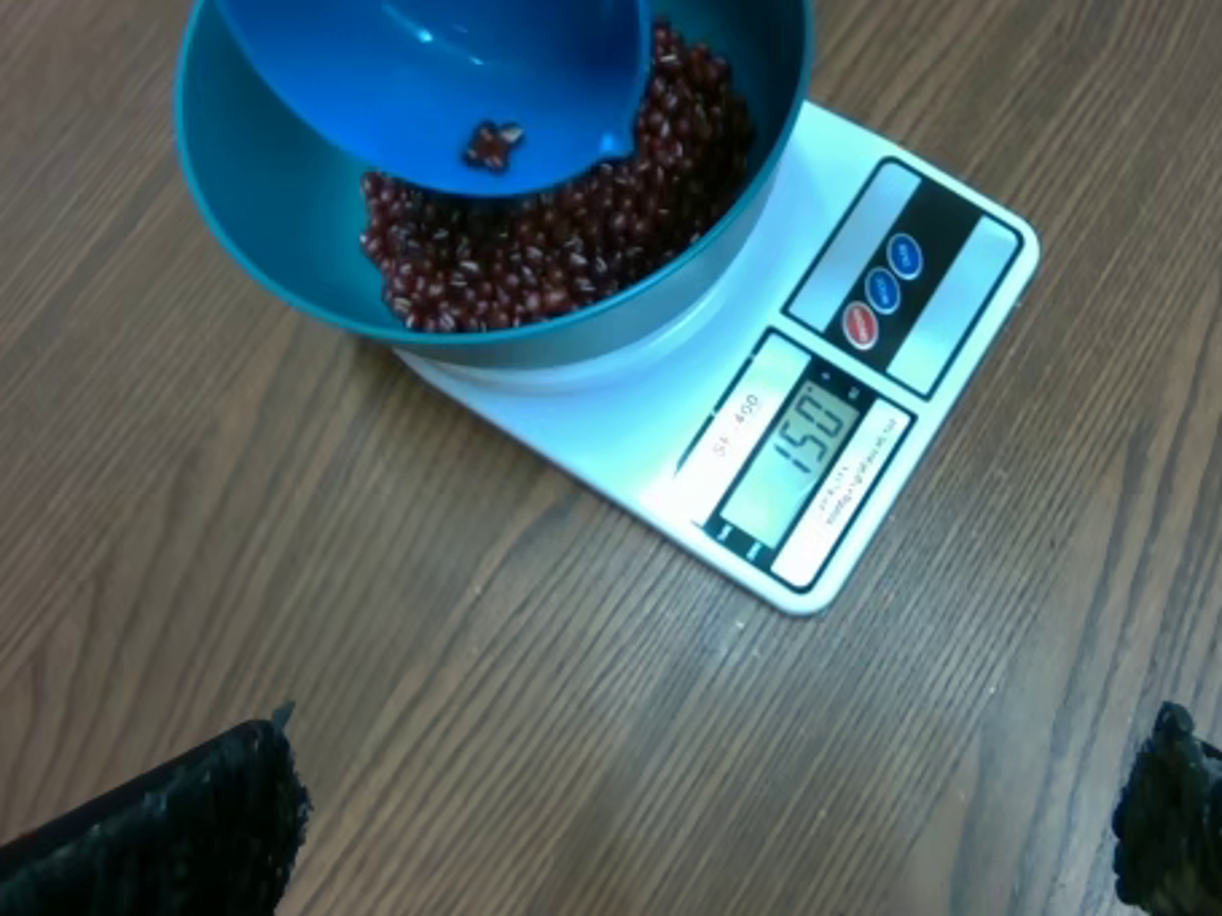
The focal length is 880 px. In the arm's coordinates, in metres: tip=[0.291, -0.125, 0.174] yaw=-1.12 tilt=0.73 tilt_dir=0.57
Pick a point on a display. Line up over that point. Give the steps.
Display: pixel (812, 431)
Where the gripper would land: (783, 733)
Gap right in the image ≈ 0.010 m
Gap up in the image ≈ 0.092 m
Image right, in the arm's axes = (cos(yaw), sin(yaw)) = (cos(-1.12), sin(-1.12)) = (0.436, -0.900)
Image up, in the arm's axes = (-sin(yaw), cos(yaw)) = (0.900, 0.436)
Move = gap right * image right + gap up * image up = 0.010 * (0.436, -0.900) + 0.092 * (0.900, 0.436) = (0.087, 0.031) m
New position = tip + move = (0.291, -0.125) + (0.087, 0.031) = (0.378, -0.094) m
Length of the move = sqrt(0.087^2 + 0.031^2) = 0.092 m
Lined up already (within 0.02 m)? 0.092 >= 0.02, so no
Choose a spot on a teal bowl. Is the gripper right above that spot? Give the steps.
Teal bowl: pixel (275, 181)
Where the gripper would land: (783, 733)
Gap right in the image ≈ -0.141 m
Gap up in the image ≈ 0.151 m
Image right, in the arm's axes = (cos(yaw), sin(yaw)) = (cos(-1.12), sin(-1.12)) = (0.436, -0.900)
Image up, in the arm's axes = (-sin(yaw), cos(yaw)) = (0.900, 0.436)
Move = gap right * image right + gap up * image up = -0.141 * (0.436, -0.900) + 0.151 * (0.900, 0.436) = (0.074, 0.193) m
New position = tip + move = (0.291, -0.125) + (0.074, 0.193) = (0.365, 0.068) m
Length of the move = sqrt(0.074^2 + 0.193^2) = 0.207 m
Lined up (within 0.02 m)? 0.207 >= 0.02, so no
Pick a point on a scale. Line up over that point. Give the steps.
Scale: pixel (745, 425)
Where the gripper would land: (783, 733)
Gap right in the image ≈ -0.011 m
Gap up in the image ≈ 0.093 m
Image right, in the arm's axes = (cos(yaw), sin(yaw)) = (cos(-1.12), sin(-1.12)) = (0.436, -0.900)
Image up, in the arm's axes = (-sin(yaw), cos(yaw)) = (0.900, 0.436)
Move = gap right * image right + gap up * image up = -0.011 * (0.436, -0.900) + 0.093 * (0.900, 0.436) = (0.079, 0.050) m
New position = tip + move = (0.291, -0.125) + (0.079, 0.050) = (0.370, -0.075) m
Length of the move = sqrt(0.079^2 + 0.050^2) = 0.093 m
Lined up already (within 0.02 m)? 0.093 >= 0.02, so no
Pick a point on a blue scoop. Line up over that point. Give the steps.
Blue scoop: pixel (406, 60)
Where the gripper would land: (783, 733)
Gap right in the image ≈ -0.098 m
Gap up in the image ≈ 0.175 m
Image right, in the arm's axes = (cos(yaw), sin(yaw)) = (cos(-1.12), sin(-1.12)) = (0.436, -0.900)
Image up, in the arm's axes = (-sin(yaw), cos(yaw)) = (0.900, 0.436)
Move = gap right * image right + gap up * image up = -0.098 * (0.436, -0.900) + 0.175 * (0.900, 0.436) = (0.115, 0.164) m
New position = tip + move = (0.291, -0.125) + (0.115, 0.164) = (0.406, 0.039) m
Length of the move = sqrt(0.115^2 + 0.164^2) = 0.200 m
Lined up already (within 0.02 m)? 0.200 >= 0.02, so no
